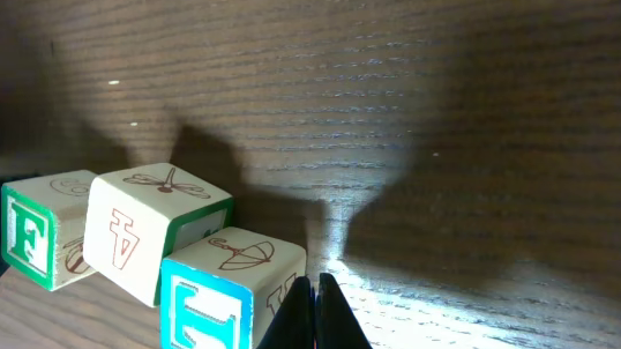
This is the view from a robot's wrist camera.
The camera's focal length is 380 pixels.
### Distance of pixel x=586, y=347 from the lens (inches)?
3.4 inches

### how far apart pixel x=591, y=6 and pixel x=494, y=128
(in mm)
30 millimeters

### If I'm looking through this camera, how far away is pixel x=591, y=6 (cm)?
7.7 centimeters

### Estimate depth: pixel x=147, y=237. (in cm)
10.1 centimeters

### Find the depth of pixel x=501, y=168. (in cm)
8.9 centimeters

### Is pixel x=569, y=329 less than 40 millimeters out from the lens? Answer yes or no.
No

